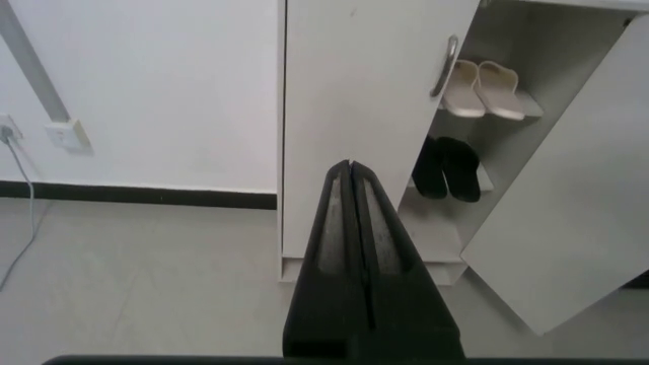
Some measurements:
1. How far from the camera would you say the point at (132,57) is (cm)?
roughly 70.7 cm
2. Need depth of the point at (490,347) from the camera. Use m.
roughly 0.849 m
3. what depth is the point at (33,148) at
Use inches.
roughly 34.5 in
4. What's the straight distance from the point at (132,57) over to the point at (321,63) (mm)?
roughly 498 mm
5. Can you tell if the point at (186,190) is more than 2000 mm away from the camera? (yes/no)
no
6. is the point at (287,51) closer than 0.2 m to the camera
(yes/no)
no
